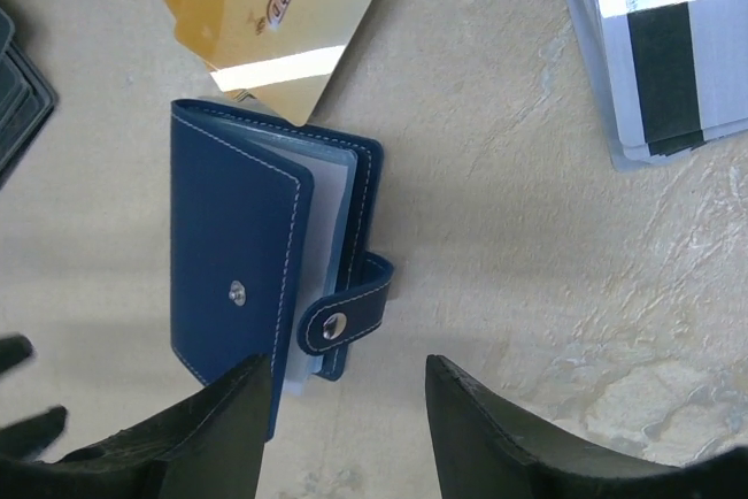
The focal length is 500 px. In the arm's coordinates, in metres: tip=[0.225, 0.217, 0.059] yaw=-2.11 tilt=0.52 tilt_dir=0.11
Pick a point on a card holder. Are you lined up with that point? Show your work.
Card holder: pixel (280, 281)
Where the gripper would land: (378, 321)
Offset right in the image ≈ -0.024 m
Offset up in the image ≈ 0.023 m
Image right, in the arm's axes = (cos(yaw), sin(yaw)) = (cos(-2.11), sin(-2.11)) = (-0.513, -0.858)
Image up, in the arm's axes = (-sin(yaw), cos(yaw)) = (0.858, -0.513)
Move = offset right * image right + offset up * image up = -0.024 * (-0.513, -0.858) + 0.023 * (0.858, -0.513) = (0.032, 0.009) m
Goal = tip + move = (0.225, 0.217) + (0.032, 0.009) = (0.257, 0.226) m
Length of the move = sqrt(0.032^2 + 0.009^2) = 0.033 m
Lined up (within 0.02 m)? 0.033 >= 0.02, so no
